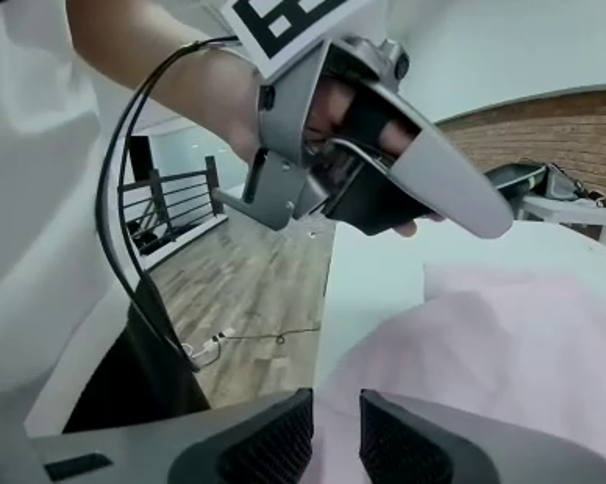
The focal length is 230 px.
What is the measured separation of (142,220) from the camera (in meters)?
3.169

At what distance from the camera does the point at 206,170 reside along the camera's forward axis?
437.6 centimetres

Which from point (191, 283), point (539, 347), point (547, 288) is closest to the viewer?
point (539, 347)

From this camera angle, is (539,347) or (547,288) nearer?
(539,347)

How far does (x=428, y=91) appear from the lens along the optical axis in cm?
279.6

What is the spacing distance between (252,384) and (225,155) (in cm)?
482.1

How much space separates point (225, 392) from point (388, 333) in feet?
3.589

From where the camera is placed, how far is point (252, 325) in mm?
1413

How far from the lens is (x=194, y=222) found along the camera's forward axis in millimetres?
3983

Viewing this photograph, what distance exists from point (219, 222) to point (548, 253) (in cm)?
448.7

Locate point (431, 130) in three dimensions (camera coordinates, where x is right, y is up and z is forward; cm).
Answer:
(5.5, 5.2, 9.2)

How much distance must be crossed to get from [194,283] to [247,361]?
123.7cm

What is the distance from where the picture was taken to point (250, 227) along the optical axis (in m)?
3.871

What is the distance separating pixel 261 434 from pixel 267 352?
1247 millimetres

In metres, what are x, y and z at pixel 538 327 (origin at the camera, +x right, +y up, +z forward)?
(0.192, -0.064, 0.129)

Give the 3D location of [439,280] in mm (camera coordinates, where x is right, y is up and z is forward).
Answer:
(142, -37, 218)

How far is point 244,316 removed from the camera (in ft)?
4.997

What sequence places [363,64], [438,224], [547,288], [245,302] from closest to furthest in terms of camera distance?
1. [363,64]
2. [547,288]
3. [438,224]
4. [245,302]

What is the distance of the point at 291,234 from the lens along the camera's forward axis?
321.1 cm

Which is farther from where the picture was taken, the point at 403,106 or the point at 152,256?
the point at 152,256

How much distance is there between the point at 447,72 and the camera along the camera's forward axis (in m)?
2.195

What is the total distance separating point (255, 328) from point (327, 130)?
1.423m

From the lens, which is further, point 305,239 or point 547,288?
point 305,239
